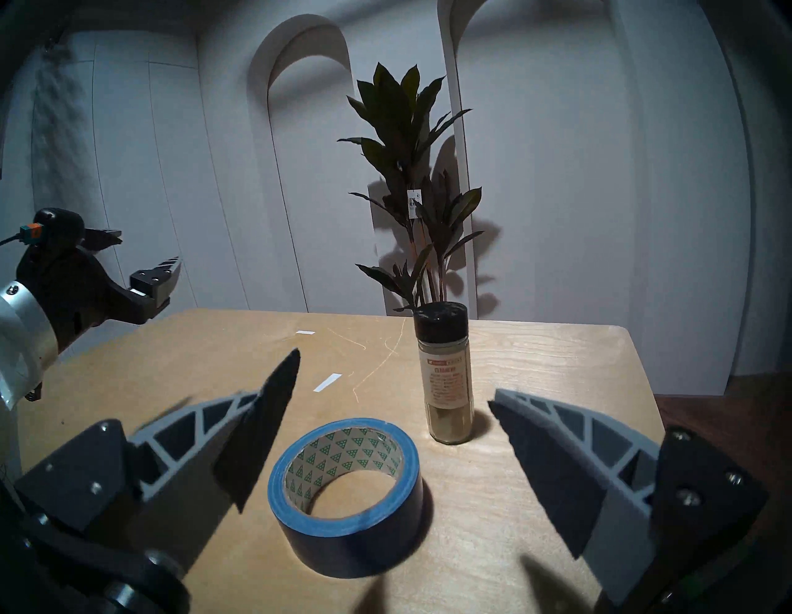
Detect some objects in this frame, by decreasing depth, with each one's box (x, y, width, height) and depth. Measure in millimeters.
1. green potted plant: [339, 64, 144, 247]; 1410 mm
2. glass spice jar: [413, 301, 61, 143]; 218 mm
3. blue tape roll: [268, 418, 155, 160]; 149 mm

